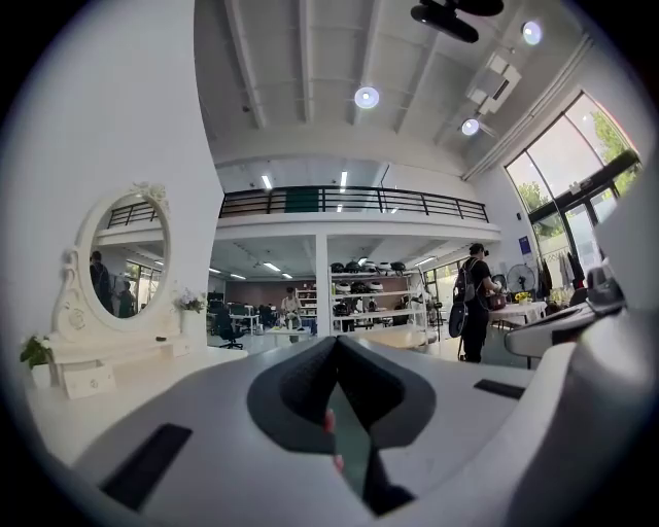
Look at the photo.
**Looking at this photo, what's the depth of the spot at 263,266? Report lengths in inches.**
around 198.1 inches

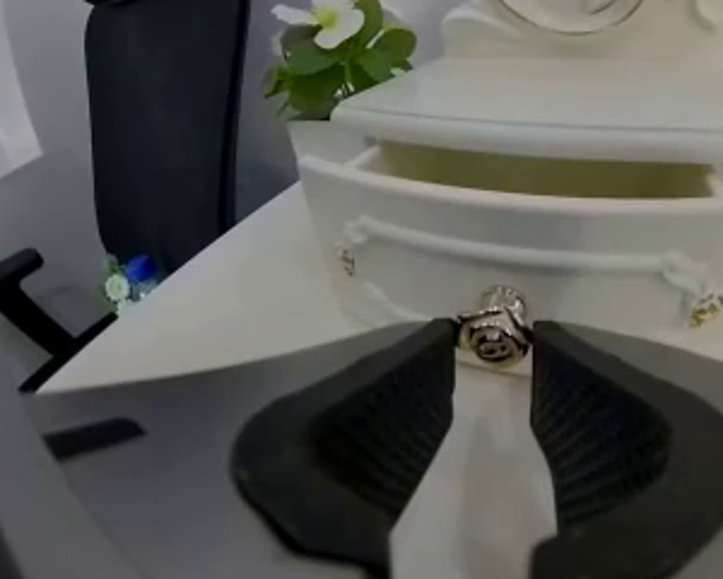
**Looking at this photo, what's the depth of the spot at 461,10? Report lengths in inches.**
around 7.7 inches

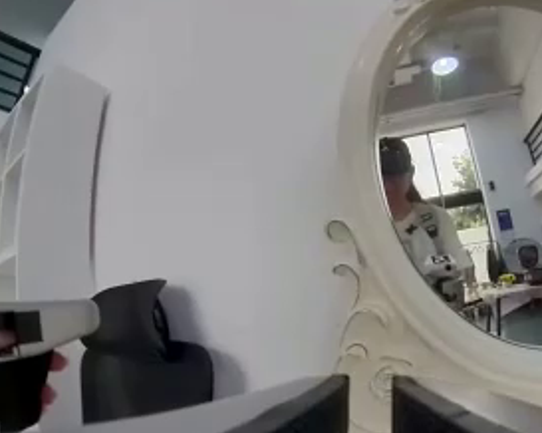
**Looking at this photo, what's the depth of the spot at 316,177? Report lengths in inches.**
around 21.5 inches

